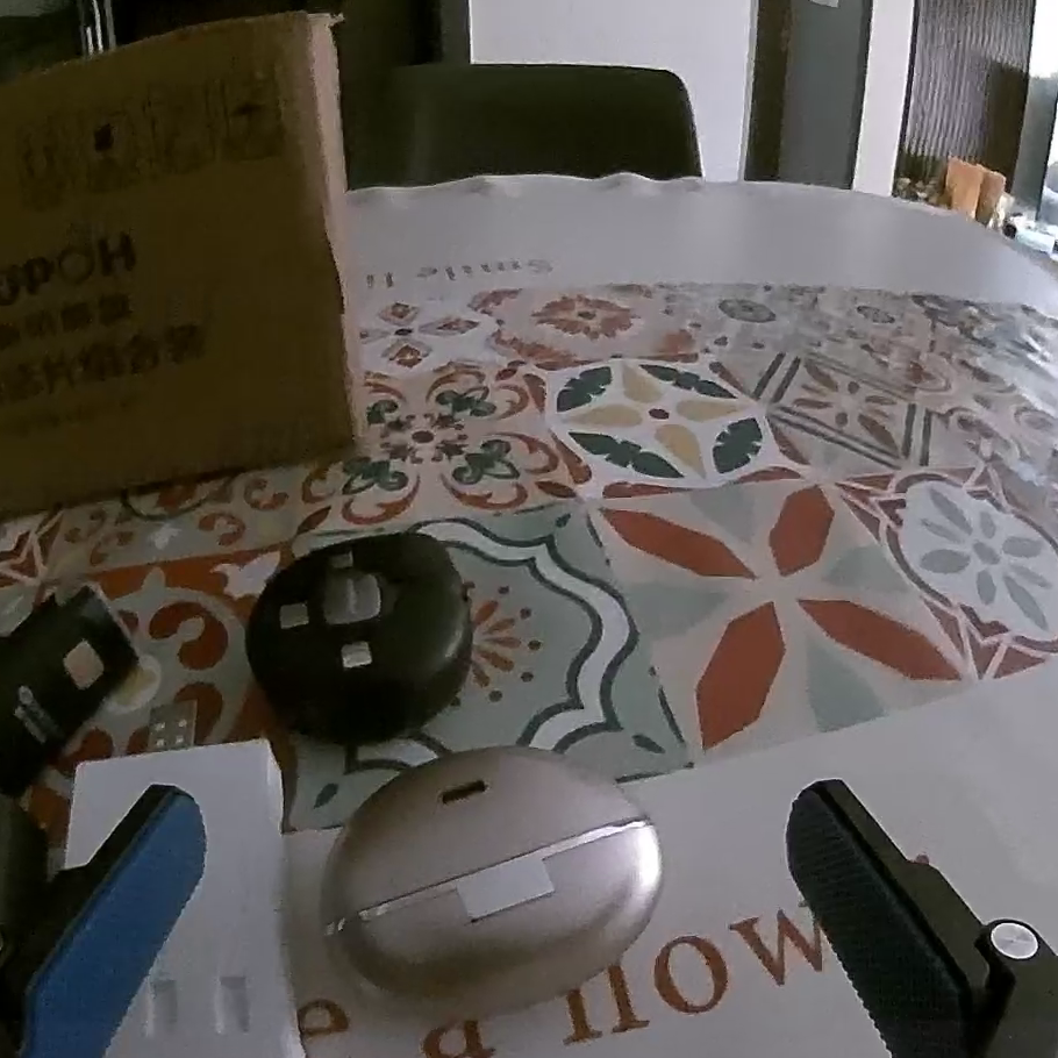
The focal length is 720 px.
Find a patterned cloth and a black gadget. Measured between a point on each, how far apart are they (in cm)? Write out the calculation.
Patterned cloth: at (724, 515), depth ≈ 22.3 cm
Black gadget: at (356, 630), depth ≈ 15.5 cm
Gap across the image ≈ 11.0 cm
Depth gap = 22.3 - 15.5 = 6.8 cm
Straight-line distance = sqrt(gap across the image^2 + depth gap^2) = sqrt(11.0^2 + 6.8^2) = 12.9 cm
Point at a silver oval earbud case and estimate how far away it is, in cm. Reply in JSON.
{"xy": [492, 878], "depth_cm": 11.0}
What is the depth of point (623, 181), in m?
0.572
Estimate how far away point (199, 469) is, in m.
0.233
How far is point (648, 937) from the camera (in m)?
0.129
